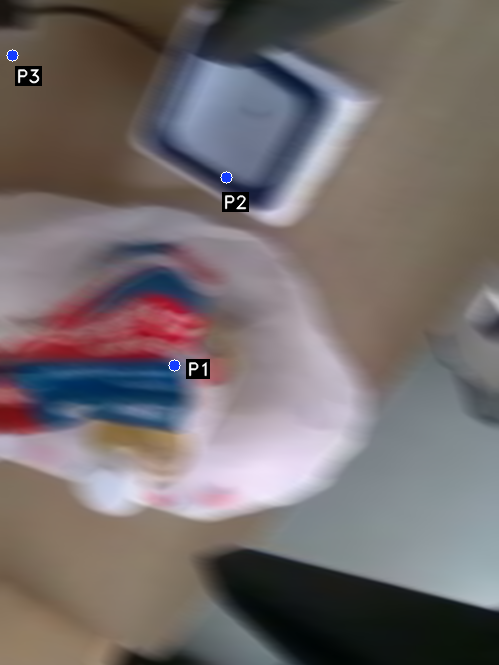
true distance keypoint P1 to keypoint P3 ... 0.26m.
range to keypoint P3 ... 0.45m.
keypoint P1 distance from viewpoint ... 0.39m.
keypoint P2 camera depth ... 0.40m.
